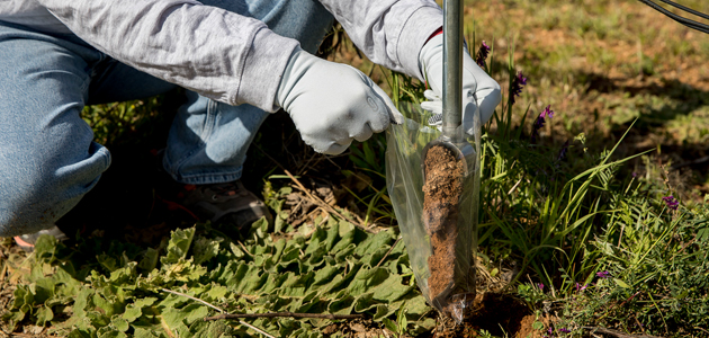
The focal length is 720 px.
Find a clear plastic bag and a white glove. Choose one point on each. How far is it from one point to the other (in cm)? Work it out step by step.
Clear plastic bag: at (438, 219), depth: about 79.3 cm
White glove: at (333, 103), depth: about 77.3 cm
Difference in the image plane: about 17.1 cm
Depth difference = 79.3 - 77.3 = 2.0 cm
Total distance = sqrt(difference in the image plane^2 + depth difference^2) = sqrt(17.1^2 + 2.0^2) = 17.2 cm
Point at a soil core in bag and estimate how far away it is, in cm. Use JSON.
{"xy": [442, 219], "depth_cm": 79.3}
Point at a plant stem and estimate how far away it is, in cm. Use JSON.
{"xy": [284, 314], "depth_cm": 86.3}
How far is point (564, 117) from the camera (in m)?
1.318
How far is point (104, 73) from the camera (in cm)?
102.6
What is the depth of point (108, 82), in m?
1.041
